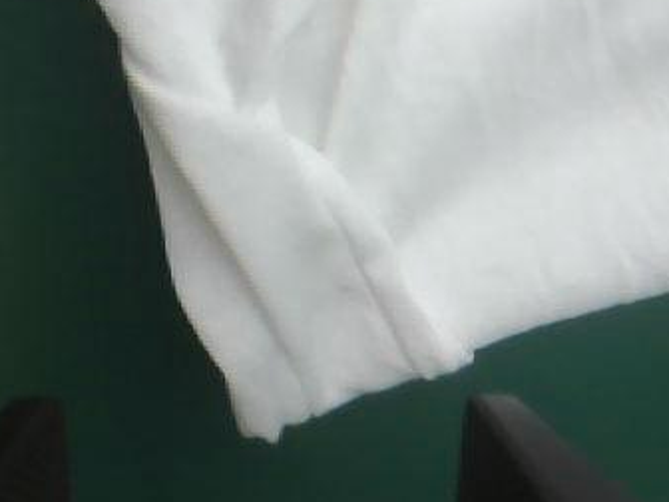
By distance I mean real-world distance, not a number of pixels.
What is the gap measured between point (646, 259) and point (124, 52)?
118 millimetres

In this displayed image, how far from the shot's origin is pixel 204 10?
6.84 inches

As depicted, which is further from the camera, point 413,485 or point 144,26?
point 413,485

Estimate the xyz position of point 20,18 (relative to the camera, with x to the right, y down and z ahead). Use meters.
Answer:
(-0.065, -0.048, 0.198)

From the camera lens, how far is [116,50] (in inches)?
7.91

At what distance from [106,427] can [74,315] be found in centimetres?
2.7

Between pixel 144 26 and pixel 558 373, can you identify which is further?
pixel 558 373

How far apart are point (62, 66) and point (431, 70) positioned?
0.076 metres

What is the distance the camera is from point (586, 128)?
0.681 feet

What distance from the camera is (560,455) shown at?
103 mm

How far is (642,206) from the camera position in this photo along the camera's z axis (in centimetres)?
21.3

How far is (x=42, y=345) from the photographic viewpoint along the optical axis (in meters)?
0.218

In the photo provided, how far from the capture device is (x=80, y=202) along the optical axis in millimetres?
209

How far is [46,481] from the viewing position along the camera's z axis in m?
0.108

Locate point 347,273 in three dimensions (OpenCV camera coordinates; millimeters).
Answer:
(2, 5, 195)

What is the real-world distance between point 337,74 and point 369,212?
0.028m

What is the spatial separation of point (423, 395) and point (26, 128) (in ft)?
0.344

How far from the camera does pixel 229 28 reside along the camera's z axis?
17.7 centimetres

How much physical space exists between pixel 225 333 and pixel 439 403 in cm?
6.0

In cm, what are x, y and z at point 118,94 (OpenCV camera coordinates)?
(-4.5, -3.3, 20.3)

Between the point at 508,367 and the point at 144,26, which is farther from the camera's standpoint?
the point at 508,367
